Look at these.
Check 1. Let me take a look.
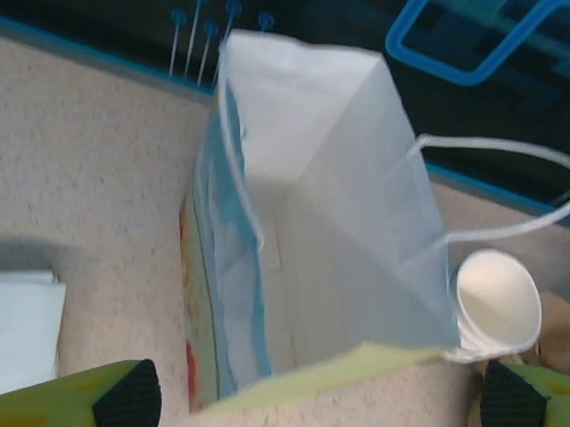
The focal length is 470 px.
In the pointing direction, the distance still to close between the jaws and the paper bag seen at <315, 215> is 0.332 meters.
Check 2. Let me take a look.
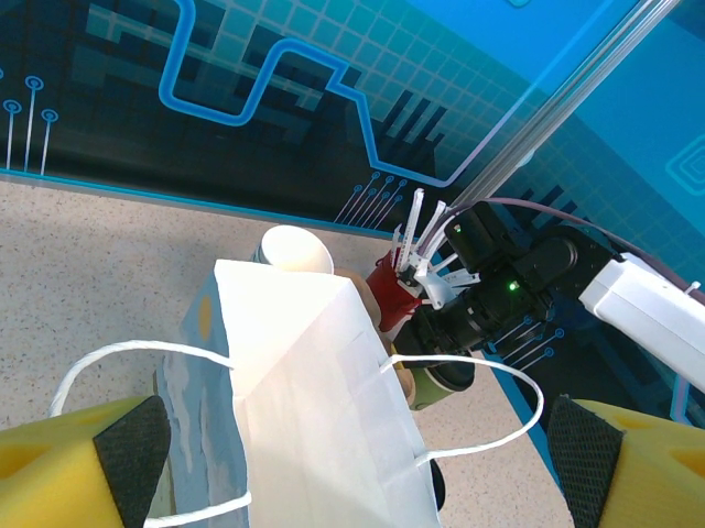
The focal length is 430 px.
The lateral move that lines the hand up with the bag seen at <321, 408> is 0.030 meters left.
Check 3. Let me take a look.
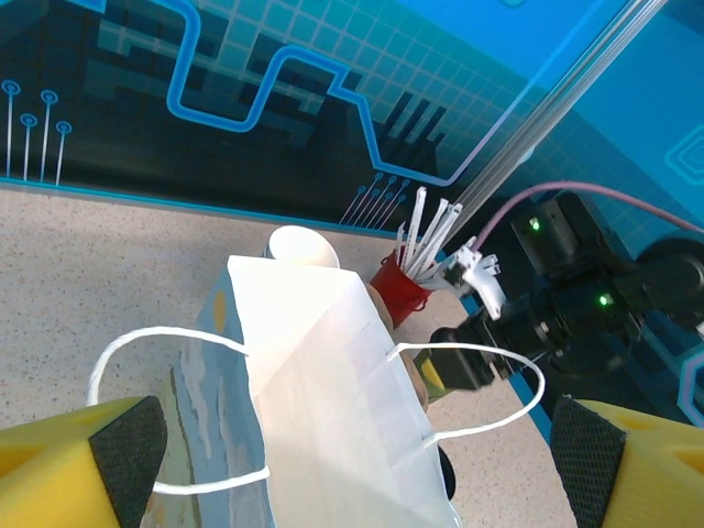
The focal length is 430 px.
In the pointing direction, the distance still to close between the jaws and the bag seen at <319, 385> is 0.222 meters.
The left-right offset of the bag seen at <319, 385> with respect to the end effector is 0.034 meters left.
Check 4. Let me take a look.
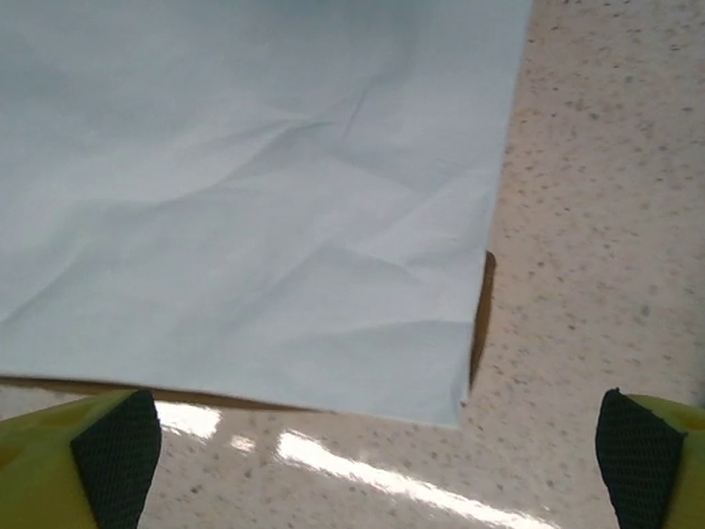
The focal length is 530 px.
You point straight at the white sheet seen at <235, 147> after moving 0.052 meters left and 0.012 meters up.
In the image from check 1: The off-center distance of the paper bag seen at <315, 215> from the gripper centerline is 0.007 meters left.
